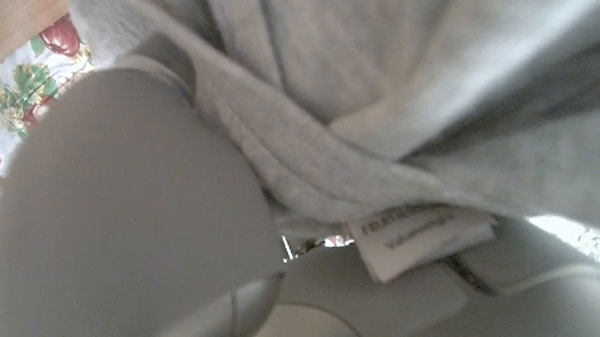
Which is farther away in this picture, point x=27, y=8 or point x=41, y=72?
point x=41, y=72
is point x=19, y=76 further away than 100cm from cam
no
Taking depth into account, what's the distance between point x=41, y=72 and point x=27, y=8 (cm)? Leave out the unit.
14.7
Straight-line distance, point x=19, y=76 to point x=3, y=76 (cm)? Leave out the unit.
2.8
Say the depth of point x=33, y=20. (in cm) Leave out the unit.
39.8
